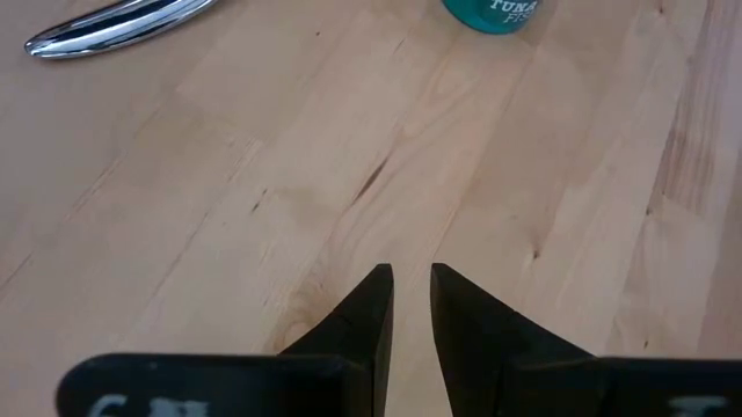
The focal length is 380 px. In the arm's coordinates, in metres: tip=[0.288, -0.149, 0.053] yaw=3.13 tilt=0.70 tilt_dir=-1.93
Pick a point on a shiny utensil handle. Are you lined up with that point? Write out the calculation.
Shiny utensil handle: pixel (119, 24)
Where the gripper would land if lowered vertically: (362, 294)
Offset right in the image: about -0.112 m
Offset up in the image: about 0.115 m
Image right, in the arm's axes = (cos(yaw), sin(yaw)) = (cos(3.13), sin(3.13)) = (-1.000, 0.012)
Image up, in the arm's axes = (-sin(yaw), cos(yaw)) = (-0.012, -1.000)
Move = offset right * image right + offset up * image up = -0.112 * (-1.000, 0.012) + 0.115 * (-0.012, -1.000) = (0.111, -0.116) m
New position = tip + move = (0.288, -0.149) + (0.111, -0.116) = (0.399, -0.265) m
Length of the move = sqrt(0.111^2 + (-0.116)^2) = 0.161 m
Lined up (within 0.02 m)? 0.161 >= 0.02, so no
